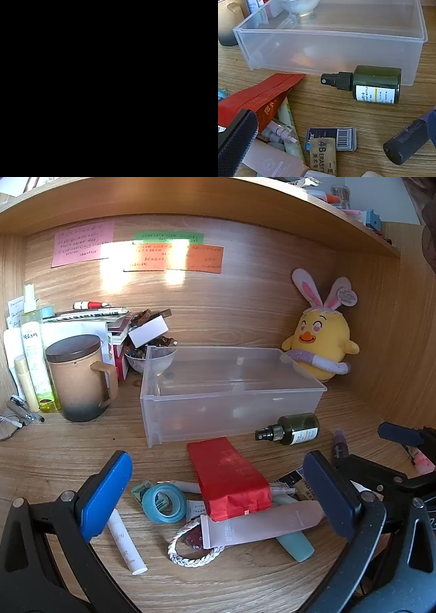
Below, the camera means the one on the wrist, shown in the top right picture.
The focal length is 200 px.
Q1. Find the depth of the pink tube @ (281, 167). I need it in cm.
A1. around 16.9 cm

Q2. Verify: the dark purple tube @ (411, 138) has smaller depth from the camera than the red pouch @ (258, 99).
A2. yep

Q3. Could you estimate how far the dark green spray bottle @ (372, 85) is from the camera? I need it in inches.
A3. around 8.2 in

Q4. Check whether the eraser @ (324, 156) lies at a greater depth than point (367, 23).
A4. nope

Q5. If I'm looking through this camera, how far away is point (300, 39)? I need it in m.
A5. around 0.237 m

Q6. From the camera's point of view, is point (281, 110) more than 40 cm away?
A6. nope

